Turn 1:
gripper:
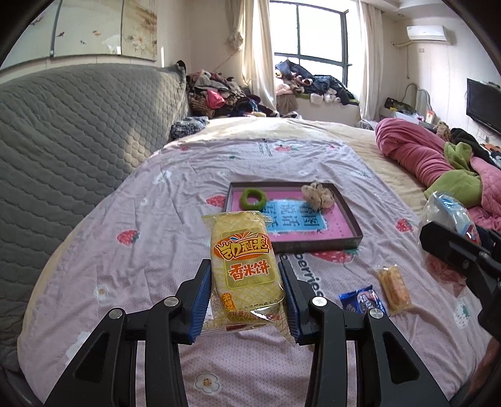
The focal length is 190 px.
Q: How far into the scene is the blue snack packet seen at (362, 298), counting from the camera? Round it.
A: roughly 25 centimetres
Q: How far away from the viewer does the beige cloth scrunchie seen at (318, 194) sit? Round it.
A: roughly 45 centimetres
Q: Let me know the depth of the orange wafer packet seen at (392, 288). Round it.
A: roughly 25 centimetres
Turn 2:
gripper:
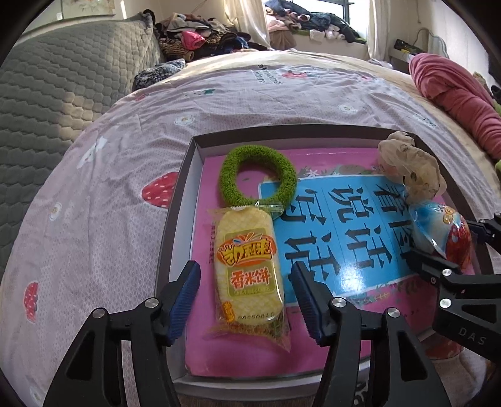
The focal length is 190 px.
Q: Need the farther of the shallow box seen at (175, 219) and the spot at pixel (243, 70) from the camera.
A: the spot at pixel (243, 70)
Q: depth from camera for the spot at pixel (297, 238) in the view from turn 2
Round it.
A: roughly 15 centimetres
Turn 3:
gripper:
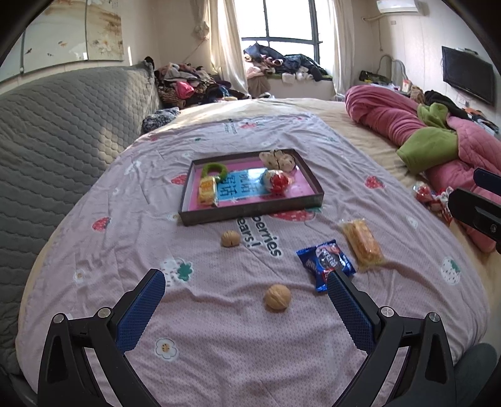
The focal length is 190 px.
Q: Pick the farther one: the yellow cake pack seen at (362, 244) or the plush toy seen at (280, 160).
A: the plush toy
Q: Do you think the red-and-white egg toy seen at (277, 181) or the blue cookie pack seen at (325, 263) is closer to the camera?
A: the blue cookie pack
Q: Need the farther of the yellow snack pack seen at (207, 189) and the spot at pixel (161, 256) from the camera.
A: the yellow snack pack seen at (207, 189)
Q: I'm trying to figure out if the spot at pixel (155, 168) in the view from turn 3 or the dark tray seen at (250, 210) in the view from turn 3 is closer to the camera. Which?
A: the dark tray seen at (250, 210) in the view from turn 3
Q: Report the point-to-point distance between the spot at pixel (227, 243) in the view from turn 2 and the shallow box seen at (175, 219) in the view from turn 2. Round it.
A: roughly 5 centimetres
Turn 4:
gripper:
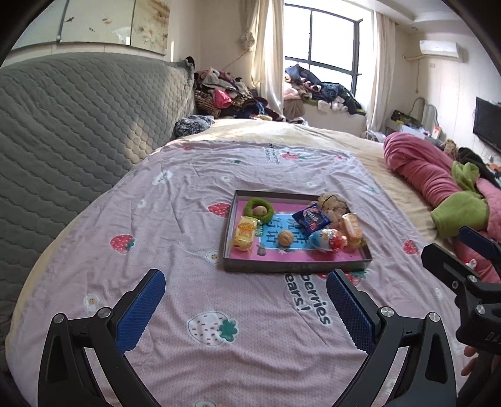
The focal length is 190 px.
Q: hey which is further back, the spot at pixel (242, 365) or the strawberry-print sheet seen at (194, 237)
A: the strawberry-print sheet seen at (194, 237)
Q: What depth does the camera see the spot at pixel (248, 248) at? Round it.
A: roughly 37 centimetres
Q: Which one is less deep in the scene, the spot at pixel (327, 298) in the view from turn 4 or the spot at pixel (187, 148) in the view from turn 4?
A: the spot at pixel (327, 298) in the view from turn 4
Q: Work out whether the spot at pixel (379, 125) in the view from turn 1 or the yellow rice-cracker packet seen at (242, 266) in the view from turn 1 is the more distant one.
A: the spot at pixel (379, 125) in the view from turn 1
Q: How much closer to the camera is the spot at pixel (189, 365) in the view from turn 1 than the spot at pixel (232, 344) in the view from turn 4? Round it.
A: 3 centimetres
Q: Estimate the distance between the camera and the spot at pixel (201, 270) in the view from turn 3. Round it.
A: roughly 30 centimetres
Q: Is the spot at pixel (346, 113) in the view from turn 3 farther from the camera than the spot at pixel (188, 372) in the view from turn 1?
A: yes
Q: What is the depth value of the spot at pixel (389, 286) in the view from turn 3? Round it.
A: roughly 23 centimetres
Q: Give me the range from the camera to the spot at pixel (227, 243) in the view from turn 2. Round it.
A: roughly 12 centimetres
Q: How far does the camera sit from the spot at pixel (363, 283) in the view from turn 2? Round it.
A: roughly 12 centimetres
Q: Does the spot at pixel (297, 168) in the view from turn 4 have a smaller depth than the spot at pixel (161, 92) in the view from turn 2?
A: no
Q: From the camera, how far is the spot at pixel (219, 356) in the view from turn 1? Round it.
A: roughly 21 centimetres
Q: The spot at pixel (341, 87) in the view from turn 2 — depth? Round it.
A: roughly 34 centimetres
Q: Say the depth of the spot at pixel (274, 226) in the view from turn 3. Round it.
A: roughly 36 centimetres
